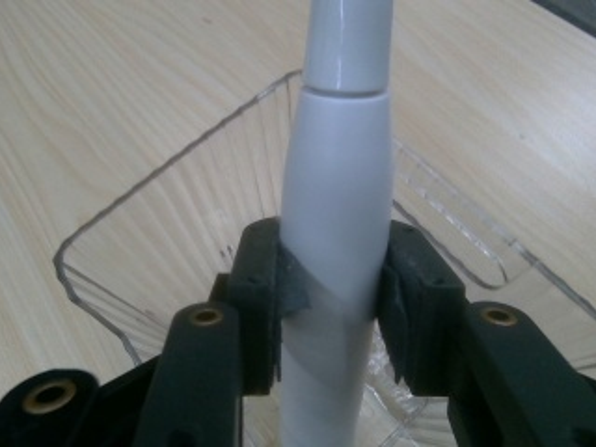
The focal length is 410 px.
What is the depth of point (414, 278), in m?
0.077
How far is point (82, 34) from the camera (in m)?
0.298
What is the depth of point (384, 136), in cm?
8.0
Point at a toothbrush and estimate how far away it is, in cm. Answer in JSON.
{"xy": [338, 164], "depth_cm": 7.9}
